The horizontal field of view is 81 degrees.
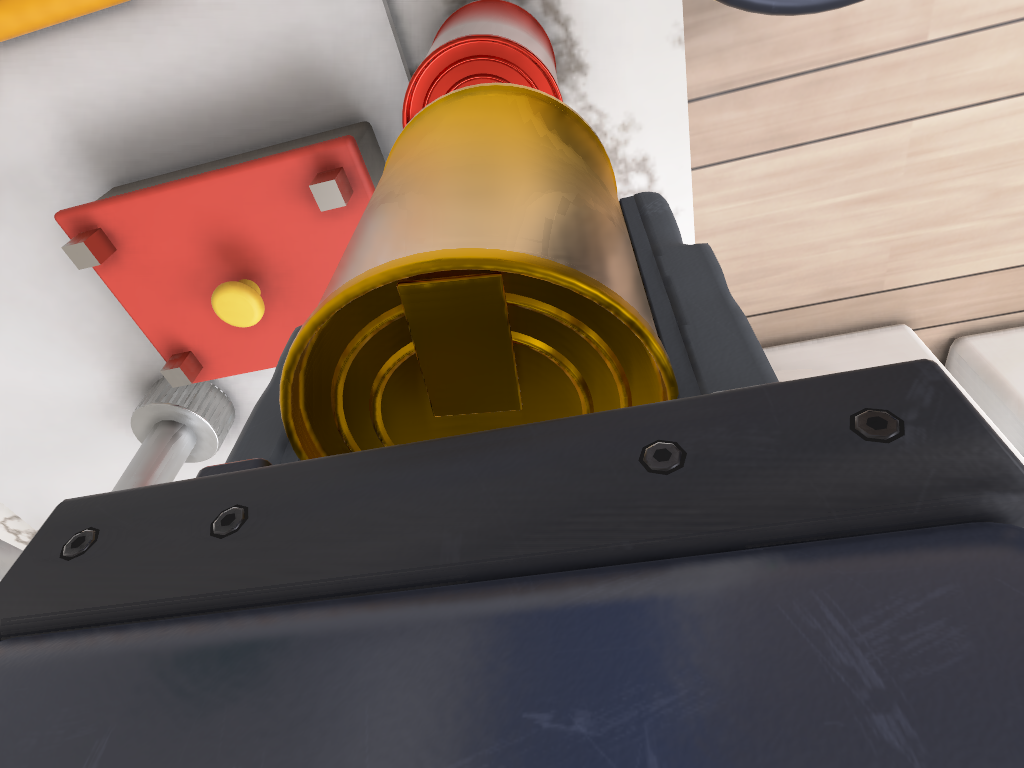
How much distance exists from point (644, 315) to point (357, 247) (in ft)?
0.148

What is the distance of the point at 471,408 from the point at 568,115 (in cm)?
8.2

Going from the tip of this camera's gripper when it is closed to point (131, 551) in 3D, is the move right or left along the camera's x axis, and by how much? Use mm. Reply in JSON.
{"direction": "left", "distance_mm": 43}

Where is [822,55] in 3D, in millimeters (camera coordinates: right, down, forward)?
(554, -586, 1064)

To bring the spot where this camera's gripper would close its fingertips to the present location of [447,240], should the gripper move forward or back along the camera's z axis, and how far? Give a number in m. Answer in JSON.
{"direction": "back", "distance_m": 0.074}

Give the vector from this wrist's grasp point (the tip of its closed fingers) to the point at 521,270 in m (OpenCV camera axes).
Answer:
(0.003, 0.018, -0.079)

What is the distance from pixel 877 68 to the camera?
1.076 m

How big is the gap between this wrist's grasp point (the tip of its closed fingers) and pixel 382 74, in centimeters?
18.3

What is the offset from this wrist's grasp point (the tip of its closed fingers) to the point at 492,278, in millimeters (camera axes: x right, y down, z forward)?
(-1, 18, -76)

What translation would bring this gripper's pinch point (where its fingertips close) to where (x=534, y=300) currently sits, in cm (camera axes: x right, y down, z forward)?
(0.5, 2.0, -7.1)

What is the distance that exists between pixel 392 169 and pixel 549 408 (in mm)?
60

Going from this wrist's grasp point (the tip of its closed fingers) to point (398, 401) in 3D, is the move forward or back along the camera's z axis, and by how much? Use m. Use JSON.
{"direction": "back", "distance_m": 0.059}

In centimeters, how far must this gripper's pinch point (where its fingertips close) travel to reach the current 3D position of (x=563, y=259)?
7.5

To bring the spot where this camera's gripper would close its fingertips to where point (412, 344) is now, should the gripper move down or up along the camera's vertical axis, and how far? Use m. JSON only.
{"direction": "down", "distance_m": 0.026}

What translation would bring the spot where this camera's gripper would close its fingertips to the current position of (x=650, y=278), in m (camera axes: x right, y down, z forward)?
(0.028, 0.012, -0.041)

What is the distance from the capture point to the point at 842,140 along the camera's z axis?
3.797 feet

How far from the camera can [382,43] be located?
27.4 cm

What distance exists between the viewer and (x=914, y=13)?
1021mm

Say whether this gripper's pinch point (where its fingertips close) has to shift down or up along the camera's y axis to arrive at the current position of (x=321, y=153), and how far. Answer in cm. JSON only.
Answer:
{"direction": "up", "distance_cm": 7.0}

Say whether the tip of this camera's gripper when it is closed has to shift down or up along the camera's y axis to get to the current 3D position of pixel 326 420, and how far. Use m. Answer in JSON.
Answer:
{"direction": "down", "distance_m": 0.038}
